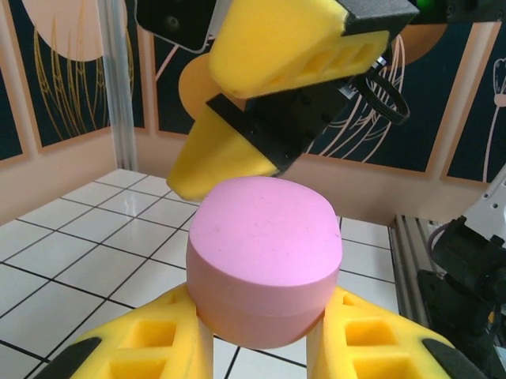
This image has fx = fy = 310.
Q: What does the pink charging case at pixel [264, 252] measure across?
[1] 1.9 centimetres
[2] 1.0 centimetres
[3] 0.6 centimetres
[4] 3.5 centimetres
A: [4] 3.5 centimetres
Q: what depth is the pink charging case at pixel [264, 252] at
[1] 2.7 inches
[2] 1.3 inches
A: [1] 2.7 inches
